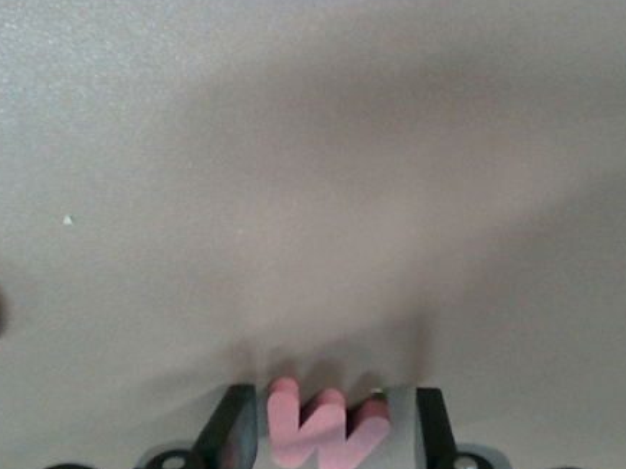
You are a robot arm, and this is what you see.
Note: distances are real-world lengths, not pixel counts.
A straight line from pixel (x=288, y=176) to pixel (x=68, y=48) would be 59 millimeters long.
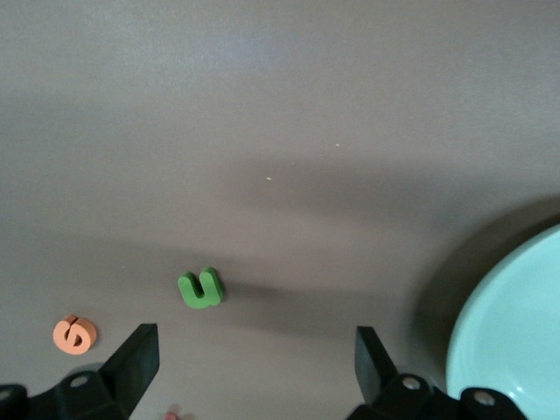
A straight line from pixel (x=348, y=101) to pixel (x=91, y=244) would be 180 millimeters long.
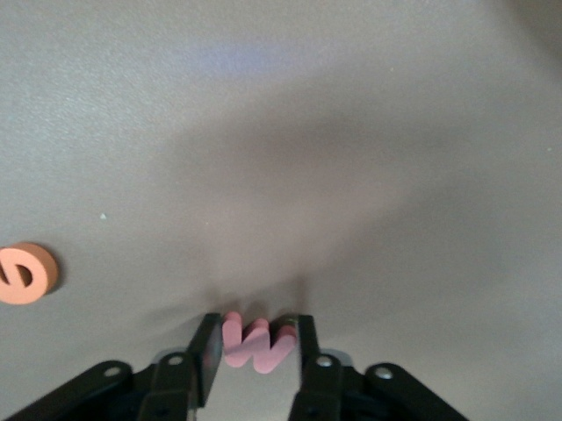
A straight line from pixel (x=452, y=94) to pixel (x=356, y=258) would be 82 millimeters long.
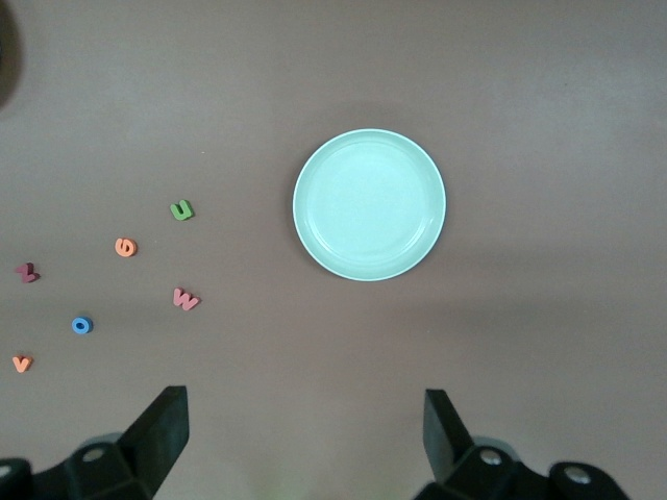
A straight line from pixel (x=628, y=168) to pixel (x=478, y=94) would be 229 millimeters long.
